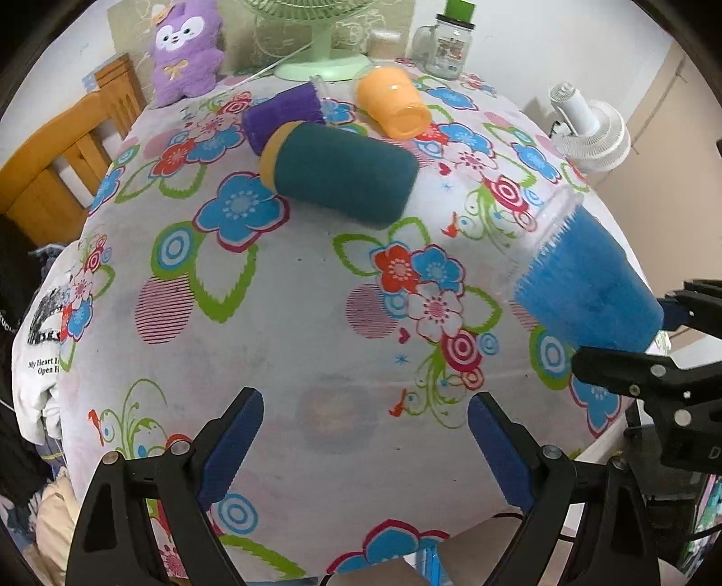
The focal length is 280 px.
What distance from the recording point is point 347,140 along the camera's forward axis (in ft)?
0.56

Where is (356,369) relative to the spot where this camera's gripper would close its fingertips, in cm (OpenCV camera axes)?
(-0.4, -0.1, 3.6)

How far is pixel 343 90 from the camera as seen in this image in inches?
11.96

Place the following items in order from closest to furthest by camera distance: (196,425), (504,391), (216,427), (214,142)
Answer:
(216,427) < (196,425) < (504,391) < (214,142)

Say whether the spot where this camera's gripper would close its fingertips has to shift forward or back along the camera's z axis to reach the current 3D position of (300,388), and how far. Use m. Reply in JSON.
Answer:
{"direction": "forward", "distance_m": 0.028}

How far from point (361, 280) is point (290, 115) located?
0.520 feet

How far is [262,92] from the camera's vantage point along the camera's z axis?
0.30 metres

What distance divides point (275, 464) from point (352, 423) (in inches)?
2.10

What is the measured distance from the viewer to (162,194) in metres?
0.21

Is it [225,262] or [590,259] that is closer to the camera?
[590,259]

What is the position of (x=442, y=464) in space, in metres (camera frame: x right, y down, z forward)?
(0.049, 0.093, 0.148)

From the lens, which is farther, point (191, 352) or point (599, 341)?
point (191, 352)

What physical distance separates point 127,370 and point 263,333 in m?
0.12

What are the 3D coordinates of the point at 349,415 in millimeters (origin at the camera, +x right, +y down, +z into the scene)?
(-8, 60, 155)

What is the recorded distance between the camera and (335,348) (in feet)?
0.56

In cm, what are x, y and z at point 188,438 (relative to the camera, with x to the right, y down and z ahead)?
(-11.1, 7.9, 13.7)

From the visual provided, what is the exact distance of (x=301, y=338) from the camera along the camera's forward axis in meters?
0.17

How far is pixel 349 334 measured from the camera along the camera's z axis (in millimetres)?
174

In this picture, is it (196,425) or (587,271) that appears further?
(196,425)

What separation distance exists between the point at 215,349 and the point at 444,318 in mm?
154

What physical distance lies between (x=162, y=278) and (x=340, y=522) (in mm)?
213

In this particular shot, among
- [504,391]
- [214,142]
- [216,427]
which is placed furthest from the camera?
[214,142]

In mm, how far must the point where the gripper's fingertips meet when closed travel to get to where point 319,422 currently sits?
44

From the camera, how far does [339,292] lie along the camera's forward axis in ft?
0.60

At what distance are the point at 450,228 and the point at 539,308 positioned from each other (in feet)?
0.42

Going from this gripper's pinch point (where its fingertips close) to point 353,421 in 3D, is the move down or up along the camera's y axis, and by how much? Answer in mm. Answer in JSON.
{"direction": "down", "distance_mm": 29}

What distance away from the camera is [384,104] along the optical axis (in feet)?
0.73
